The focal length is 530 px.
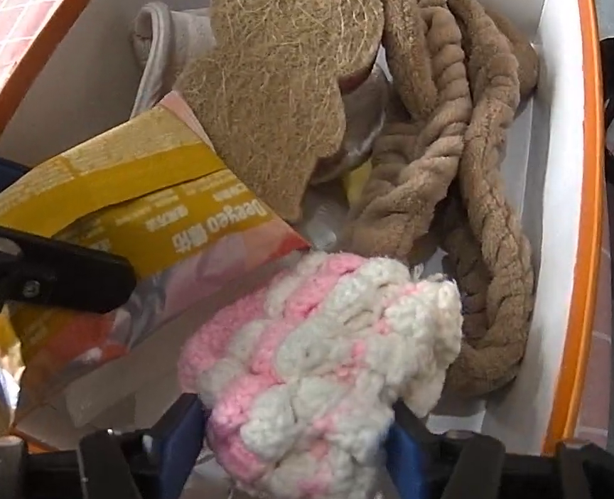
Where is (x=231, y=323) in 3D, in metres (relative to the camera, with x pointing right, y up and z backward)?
(-0.024, -0.024, -0.169)

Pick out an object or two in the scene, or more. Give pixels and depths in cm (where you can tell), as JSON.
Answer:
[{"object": "bag", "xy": [130, 202], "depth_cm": 16.6}, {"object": "box", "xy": [588, 89], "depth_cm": 16.3}, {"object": "brown braided plush rope", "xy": [472, 173]}]

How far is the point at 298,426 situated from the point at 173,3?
236mm

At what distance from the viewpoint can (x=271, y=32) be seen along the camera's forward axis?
220 mm

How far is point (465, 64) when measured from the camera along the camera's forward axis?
0.760 feet

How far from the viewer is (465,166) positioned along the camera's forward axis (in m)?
0.208

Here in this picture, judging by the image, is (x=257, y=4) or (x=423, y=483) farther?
(x=257, y=4)

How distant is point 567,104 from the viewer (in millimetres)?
198

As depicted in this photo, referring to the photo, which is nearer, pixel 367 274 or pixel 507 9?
pixel 367 274

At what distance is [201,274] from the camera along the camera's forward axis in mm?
179

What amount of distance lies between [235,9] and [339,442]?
189 millimetres

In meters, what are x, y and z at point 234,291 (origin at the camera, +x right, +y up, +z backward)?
(-0.026, -0.015, -0.189)

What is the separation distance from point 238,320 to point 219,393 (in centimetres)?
3.6

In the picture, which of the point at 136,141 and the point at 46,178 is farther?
the point at 136,141

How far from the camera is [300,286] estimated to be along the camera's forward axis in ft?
0.565

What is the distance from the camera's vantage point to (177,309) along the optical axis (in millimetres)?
180

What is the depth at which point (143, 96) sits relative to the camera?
228 millimetres

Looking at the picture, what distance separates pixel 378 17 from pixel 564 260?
12.5 cm
